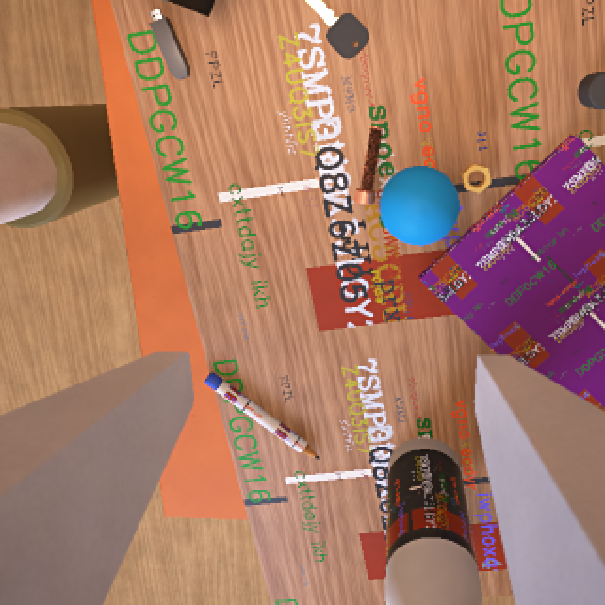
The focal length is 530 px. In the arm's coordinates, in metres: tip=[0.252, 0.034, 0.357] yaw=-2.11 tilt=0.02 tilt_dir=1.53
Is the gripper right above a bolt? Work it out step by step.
Bolt: at (370, 166)
Spot straight below the gripper: (378, 165)
Offset right in the picture ≈ -0.005 m
Offset up in the picture ≈ 0.001 m
Picture right, in the arm's axes = (cos(yaw), sin(yaw)) = (cos(-2.11), sin(-2.11)) = (-0.513, -0.858)
Picture up, in the arm's axes = (-sin(yaw), cos(yaw)) = (0.858, -0.513)
Move = offset right * picture right + offset up * picture up = -0.005 * (-0.513, -0.858) + 0.001 * (0.858, -0.513) = (0.003, 0.004) m
Target = tip + move = (0.252, 0.034) + (0.003, 0.004) = (0.255, 0.038) m
Distance to move = sqrt(0.003^2 + 0.004^2) = 0.005 m
Lined up (within 0.02 m)? 0.005 < 0.02, so yes
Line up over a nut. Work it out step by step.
Nut: at (483, 183)
Spot straight below the gripper: (378, 165)
Offset right in the picture ≈ 0.079 m
Offset up in the picture ≈ -0.012 m
Picture right, in the arm's axes = (cos(yaw), sin(yaw)) = (cos(-2.11), sin(-2.11)) = (-0.513, -0.858)
Picture up, in the arm's axes = (-sin(yaw), cos(yaw)) = (0.858, -0.513)
Move = offset right * picture right + offset up * picture up = 0.079 * (-0.513, -0.858) + (-0.012) * (0.858, -0.513) = (-0.051, -0.062) m
Target = tip + move = (0.252, 0.034) + (-0.051, -0.062) = (0.201, -0.028) m
Distance to move = sqrt((-0.051)^2 + (-0.062)^2) = 0.080 m
Lined up to begin with (within 0.02 m)? 0.080 >= 0.02, so no
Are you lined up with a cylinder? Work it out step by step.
Cylinder: at (602, 89)
Spot straight below the gripper: (378, 165)
Offset right in the picture ≈ 0.151 m
Offset up in the picture ≈ 0.054 m
Picture right, in the arm's axes = (cos(yaw), sin(yaw)) = (cos(-2.11), sin(-2.11)) = (-0.513, -0.858)
Picture up, in the arm's axes = (-sin(yaw), cos(yaw)) = (0.858, -0.513)
Move = offset right * picture right + offset up * picture up = 0.151 * (-0.513, -0.858) + 0.054 * (0.858, -0.513) = (-0.031, -0.157) m
Target = tip + move = (0.252, 0.034) + (-0.031, -0.157) = (0.221, -0.123) m
Distance to move = sqrt((-0.031)^2 + (-0.157)^2) = 0.160 m
Lined up (within 0.02 m)? 0.160 >= 0.02, so no
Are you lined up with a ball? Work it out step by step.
Ball: at (419, 206)
Spot straight below the gripper: (378, 165)
Offset right in the picture ≈ 0.029 m
Offset up in the picture ≈ -0.019 m
Picture right, in the arm's axes = (cos(yaw), sin(yaw)) = (cos(-2.11), sin(-2.11)) = (-0.513, -0.858)
Picture up, in the arm's axes = (-sin(yaw), cos(yaw)) = (0.858, -0.513)
Move = offset right * picture right + offset up * picture up = 0.029 * (-0.513, -0.858) + (-0.019) * (0.858, -0.513) = (-0.031, -0.015) m
Target = tip + move = (0.252, 0.034) + (-0.031, -0.015) = (0.221, 0.019) m
Distance to move = sqrt((-0.031)^2 + (-0.015)^2) = 0.034 m
Lined up (within 0.02 m)? 0.034 >= 0.02, so no
